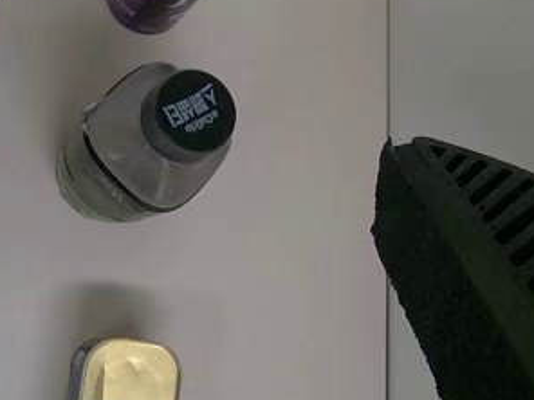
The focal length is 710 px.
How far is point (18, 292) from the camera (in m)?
0.424
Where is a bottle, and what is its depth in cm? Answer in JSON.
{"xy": [154, 139], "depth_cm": 31.0}
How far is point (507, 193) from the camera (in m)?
0.090
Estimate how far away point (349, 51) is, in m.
0.552
